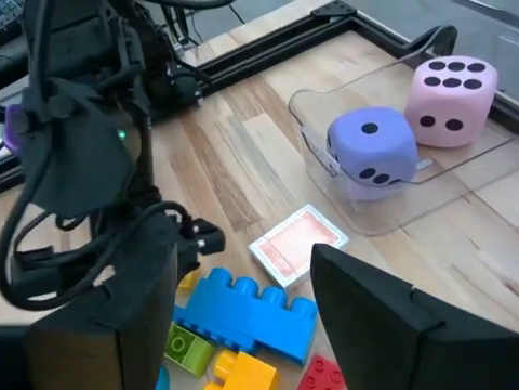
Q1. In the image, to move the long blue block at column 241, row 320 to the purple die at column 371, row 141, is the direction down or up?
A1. up

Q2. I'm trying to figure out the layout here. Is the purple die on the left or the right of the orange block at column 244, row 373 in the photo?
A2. right

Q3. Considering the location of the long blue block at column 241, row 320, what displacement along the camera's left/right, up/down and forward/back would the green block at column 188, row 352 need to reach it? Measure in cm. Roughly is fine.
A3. right: 5 cm, up: 3 cm, back: 0 cm

